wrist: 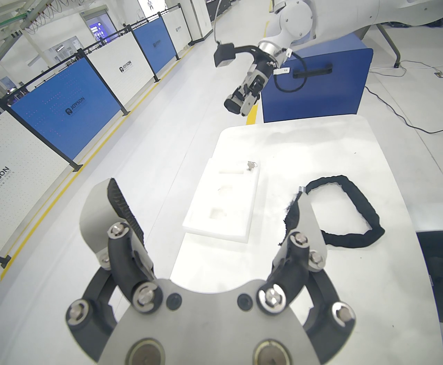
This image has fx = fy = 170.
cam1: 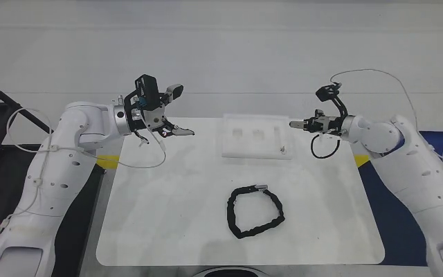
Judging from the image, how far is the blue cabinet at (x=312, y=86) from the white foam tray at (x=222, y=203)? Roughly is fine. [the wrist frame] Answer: 61 cm.
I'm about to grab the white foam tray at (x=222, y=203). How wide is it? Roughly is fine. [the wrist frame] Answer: 21 cm.
